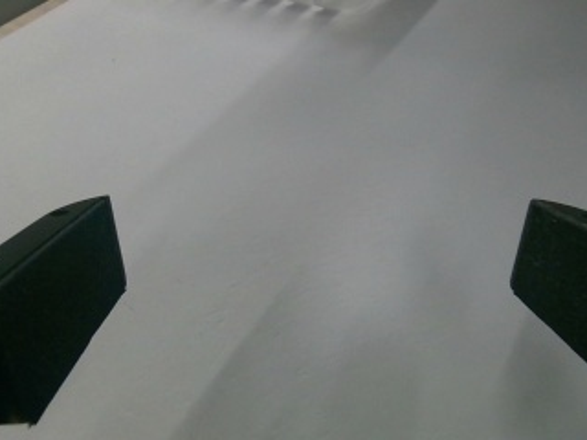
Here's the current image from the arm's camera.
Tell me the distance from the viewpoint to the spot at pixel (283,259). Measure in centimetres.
approx. 15.3 cm
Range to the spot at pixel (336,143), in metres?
approx. 0.186 m
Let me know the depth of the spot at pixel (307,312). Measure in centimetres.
approx. 13.8 cm
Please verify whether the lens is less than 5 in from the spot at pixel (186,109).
no
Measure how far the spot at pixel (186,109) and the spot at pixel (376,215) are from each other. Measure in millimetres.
approx. 127 mm
